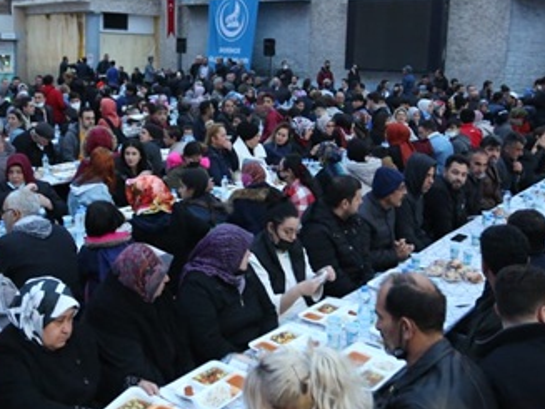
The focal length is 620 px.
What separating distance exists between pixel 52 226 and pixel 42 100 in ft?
30.7

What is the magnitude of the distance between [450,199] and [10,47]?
84.9 feet

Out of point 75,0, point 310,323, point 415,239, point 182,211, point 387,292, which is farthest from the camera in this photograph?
point 75,0

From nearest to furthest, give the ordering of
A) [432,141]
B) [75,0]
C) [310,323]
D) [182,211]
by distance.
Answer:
[310,323], [182,211], [432,141], [75,0]

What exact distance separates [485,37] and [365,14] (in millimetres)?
4375

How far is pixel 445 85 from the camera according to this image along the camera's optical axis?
2026cm

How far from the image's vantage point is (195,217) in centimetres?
567

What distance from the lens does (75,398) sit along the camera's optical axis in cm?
343

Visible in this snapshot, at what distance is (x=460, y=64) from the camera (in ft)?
73.9

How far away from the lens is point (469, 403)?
8.56ft

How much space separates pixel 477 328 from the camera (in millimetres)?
3915

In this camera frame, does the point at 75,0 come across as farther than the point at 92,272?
Yes

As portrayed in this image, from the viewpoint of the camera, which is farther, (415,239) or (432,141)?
(432,141)

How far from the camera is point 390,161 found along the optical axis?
823 cm

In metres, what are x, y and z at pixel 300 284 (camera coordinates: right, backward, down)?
(0.21, -4.99, 0.63)

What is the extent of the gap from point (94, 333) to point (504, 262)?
2518mm

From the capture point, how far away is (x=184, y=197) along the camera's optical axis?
6133 mm

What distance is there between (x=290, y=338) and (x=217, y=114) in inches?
356

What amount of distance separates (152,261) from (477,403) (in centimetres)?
202

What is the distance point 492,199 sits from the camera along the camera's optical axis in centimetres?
826

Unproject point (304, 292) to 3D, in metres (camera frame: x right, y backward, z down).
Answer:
(0.23, -4.93, 0.68)

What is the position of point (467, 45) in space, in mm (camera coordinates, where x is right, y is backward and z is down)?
(6749, -22217, -5558)
